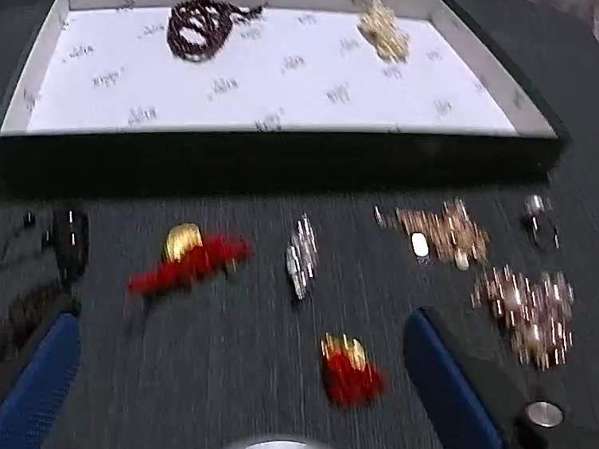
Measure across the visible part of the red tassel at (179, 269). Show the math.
Physical size: about 5.3 cm
Edges: (133, 293), (242, 239)
Apparent size = sqrt((242 - 133)^2 + (293 - 239)^2) = 122 px
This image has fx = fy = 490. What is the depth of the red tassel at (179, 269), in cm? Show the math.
Distance = focal length * physical size / apparent size = 490 * 5.3 / 122 = 21.3 cm
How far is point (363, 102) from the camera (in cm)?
31.1
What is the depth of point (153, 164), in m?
0.231
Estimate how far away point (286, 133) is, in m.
0.225
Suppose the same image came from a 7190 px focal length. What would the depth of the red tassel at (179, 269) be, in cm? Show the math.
Distance = focal length * physical size / apparent size = 7190 * 5.3 / 122 = 312.4 cm
